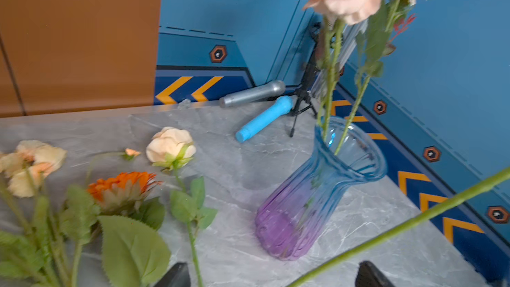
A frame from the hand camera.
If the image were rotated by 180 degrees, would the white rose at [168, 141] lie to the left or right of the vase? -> right
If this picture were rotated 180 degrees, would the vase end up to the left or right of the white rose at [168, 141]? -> left
